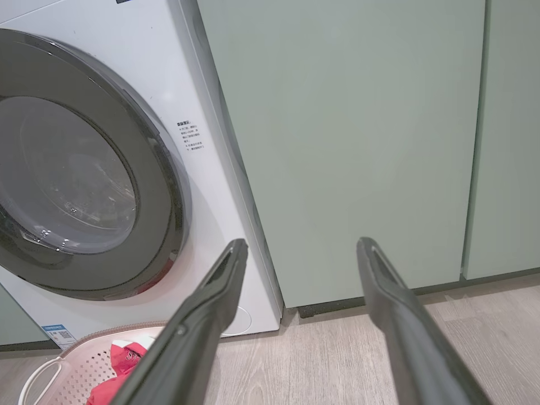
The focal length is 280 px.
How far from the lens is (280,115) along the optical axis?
0.476 meters

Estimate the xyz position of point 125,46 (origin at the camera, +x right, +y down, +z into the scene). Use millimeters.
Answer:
(-211, -228, 443)

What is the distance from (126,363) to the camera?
61.5 cm

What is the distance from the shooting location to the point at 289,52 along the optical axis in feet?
1.435

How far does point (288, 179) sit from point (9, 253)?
586 millimetres

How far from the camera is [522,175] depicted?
1.574ft

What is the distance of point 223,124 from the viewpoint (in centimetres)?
49.5

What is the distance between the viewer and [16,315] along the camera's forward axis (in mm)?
747

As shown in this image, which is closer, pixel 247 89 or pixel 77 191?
pixel 247 89

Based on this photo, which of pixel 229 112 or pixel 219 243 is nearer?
pixel 229 112

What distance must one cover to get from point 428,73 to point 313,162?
0.232 m

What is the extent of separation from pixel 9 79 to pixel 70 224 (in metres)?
0.297

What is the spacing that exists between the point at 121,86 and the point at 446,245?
668 millimetres

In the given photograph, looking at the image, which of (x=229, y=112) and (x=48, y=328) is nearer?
(x=229, y=112)

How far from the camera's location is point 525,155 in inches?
18.31

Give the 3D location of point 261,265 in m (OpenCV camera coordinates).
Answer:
(-0.017, 0.139, 0.603)

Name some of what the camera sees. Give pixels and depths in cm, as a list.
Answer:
- basket [70, 365]: 62.0 cm
- door [53, 169]: 57.9 cm

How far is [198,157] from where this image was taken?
1.644 feet
